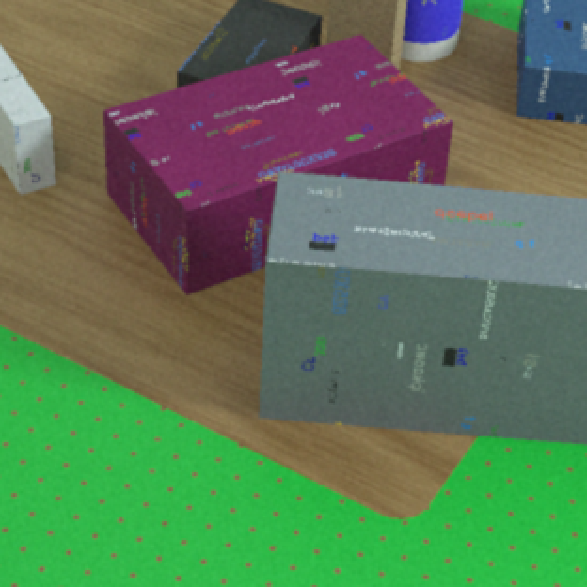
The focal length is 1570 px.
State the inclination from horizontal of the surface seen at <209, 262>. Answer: 90 degrees
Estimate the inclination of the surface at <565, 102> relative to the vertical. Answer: 0 degrees
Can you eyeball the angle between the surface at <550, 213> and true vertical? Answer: 90 degrees
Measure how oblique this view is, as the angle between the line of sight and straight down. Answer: 47 degrees
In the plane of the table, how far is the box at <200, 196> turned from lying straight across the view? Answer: 31 degrees
